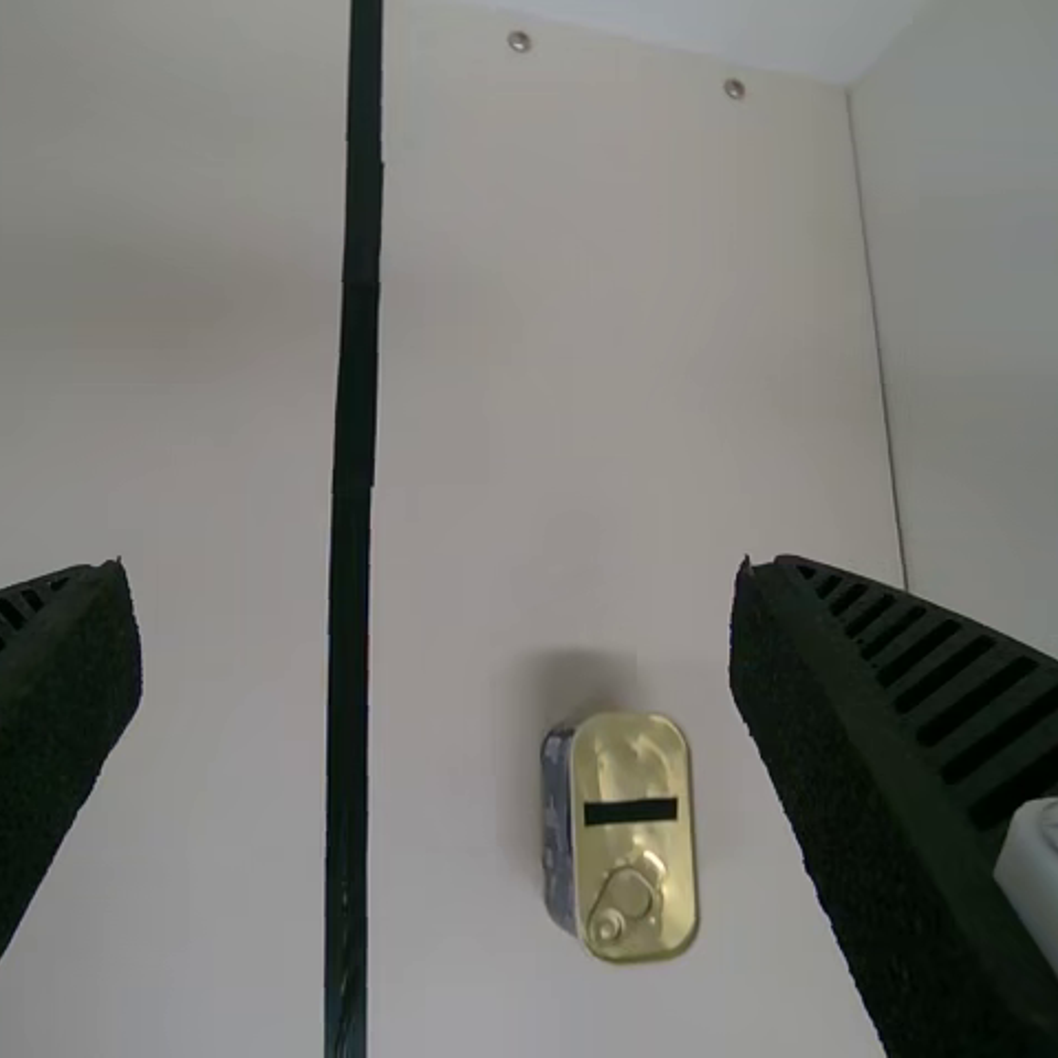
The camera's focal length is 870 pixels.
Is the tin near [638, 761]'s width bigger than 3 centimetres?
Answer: Yes
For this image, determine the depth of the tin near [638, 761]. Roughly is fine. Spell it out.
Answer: Thirty-seven centimetres
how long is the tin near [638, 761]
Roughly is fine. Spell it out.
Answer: Ten centimetres
